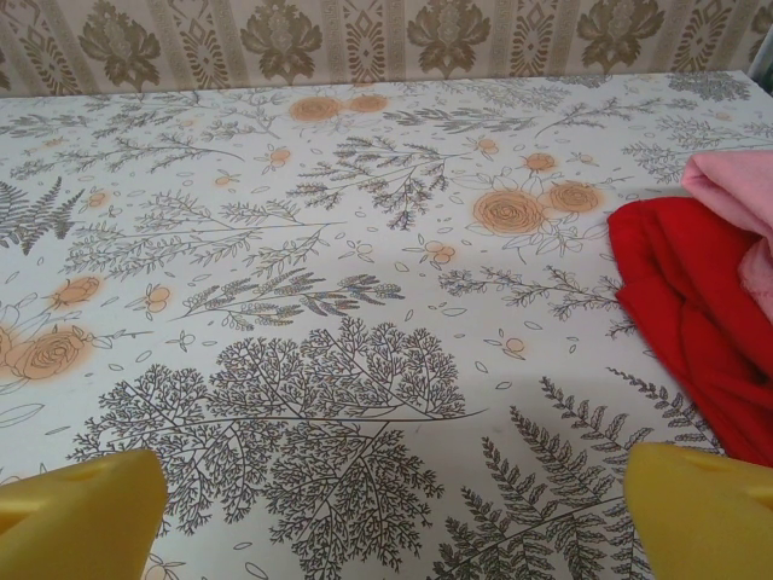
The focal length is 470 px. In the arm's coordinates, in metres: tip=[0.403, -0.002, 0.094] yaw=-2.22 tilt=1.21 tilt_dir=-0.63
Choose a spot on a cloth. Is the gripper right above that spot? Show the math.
Cloth: at (678, 253)
Spot straight below the gripper: (406, 572)
Gap right in the picture: about 0.120 m
Gap up in the picture: about 0.108 m
Picture right, in the arm's axes = (cos(yaw), sin(yaw)) = (cos(-2.22), sin(-2.22)) = (-0.605, -0.797)
Picture up, in the arm's axes = (-sin(yaw), cos(yaw)) = (0.797, -0.605)
Move = gap right * picture right + gap up * picture up = 0.120 * (-0.605, -0.797) + 0.108 * (0.797, -0.605) = (0.013, -0.161) m
Goal = tip + move = (0.403, -0.002) + (0.013, -0.161) = (0.416, -0.163) m
Length of the move = sqrt(0.013^2 + (-0.161)^2) = 0.162 m
Lined up (within 0.02 m)? 0.162 >= 0.02, so no
